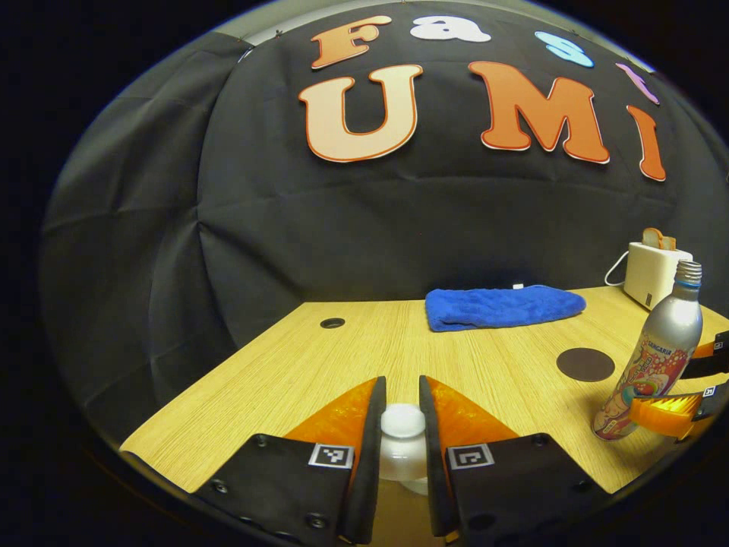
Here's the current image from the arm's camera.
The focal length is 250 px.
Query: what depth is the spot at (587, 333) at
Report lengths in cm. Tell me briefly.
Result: Looks like 28.3 centimetres.
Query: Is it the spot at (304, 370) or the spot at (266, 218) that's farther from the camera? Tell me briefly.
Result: the spot at (266, 218)
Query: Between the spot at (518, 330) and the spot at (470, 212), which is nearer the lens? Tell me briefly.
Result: The spot at (518, 330) is the nearer one.
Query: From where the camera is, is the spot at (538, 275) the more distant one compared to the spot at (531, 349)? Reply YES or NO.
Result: YES
